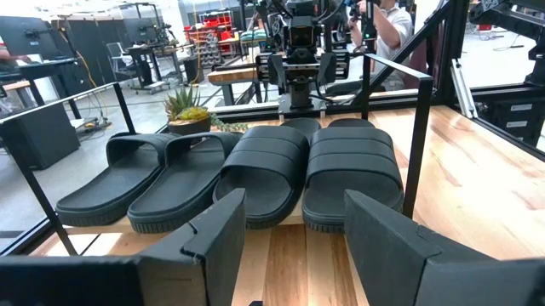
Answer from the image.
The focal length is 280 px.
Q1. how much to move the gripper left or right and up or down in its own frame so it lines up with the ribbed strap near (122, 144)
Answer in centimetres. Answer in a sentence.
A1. In gripper coordinates, pointing the fingers straight at the ribbed strap near (122, 144) calls for a shift of 24.3cm to the left and 7.2cm down.

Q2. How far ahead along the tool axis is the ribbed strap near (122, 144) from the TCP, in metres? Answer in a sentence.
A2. The forward distance from the fingertips along the tool axis to the ribbed strap near (122, 144) is 0.301m.

